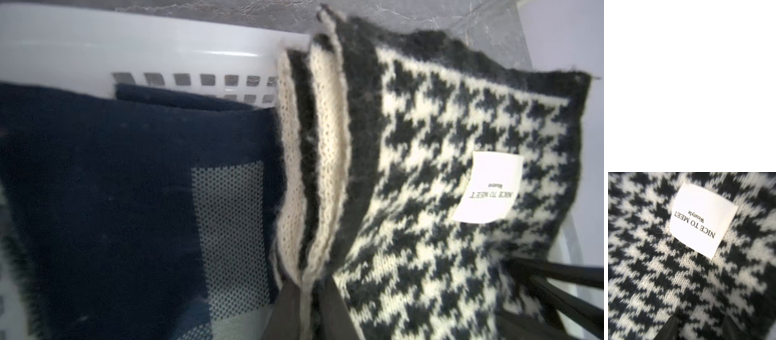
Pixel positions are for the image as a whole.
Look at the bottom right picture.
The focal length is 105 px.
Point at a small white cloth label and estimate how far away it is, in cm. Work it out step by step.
Position in the image: (702, 220)
Opposite edges: (672, 205), (725, 232)
Size in pixels = √((725 - 672)² + (232 - 205)²) = 59 px
Physical size ≈ 4.8 cm
Distance = focal length × physical size / size in pixels = 105 × 4.8 / 59 = 8.5 cm
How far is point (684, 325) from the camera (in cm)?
9.5
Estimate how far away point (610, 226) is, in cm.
9.7
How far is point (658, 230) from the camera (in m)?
0.093
